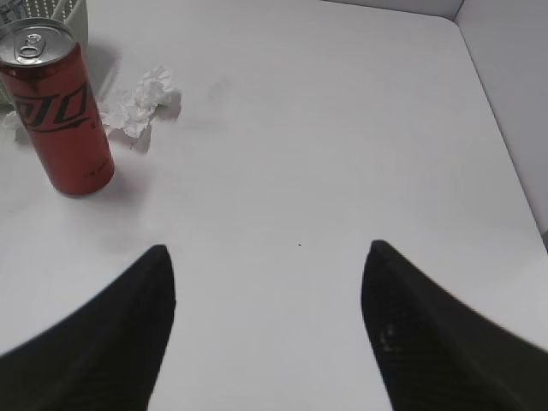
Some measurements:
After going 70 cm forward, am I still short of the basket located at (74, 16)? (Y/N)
N.
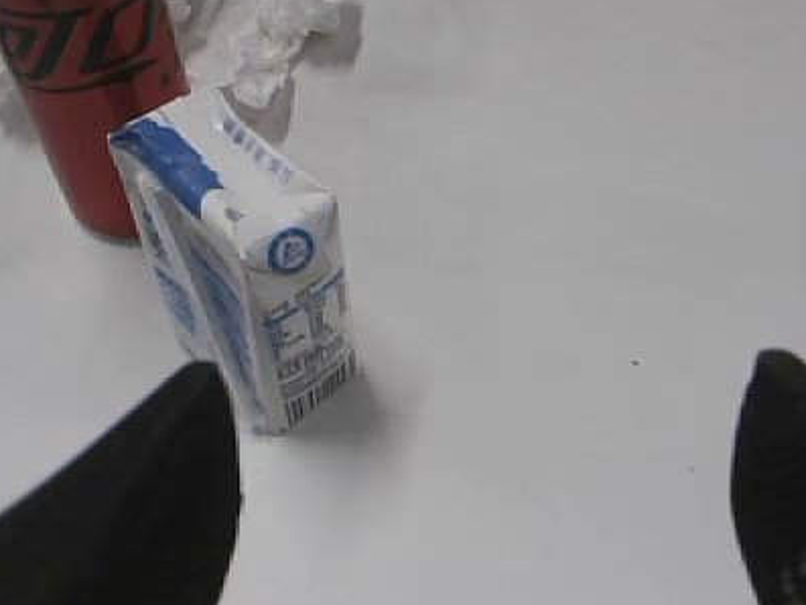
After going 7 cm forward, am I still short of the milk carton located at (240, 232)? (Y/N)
Y.
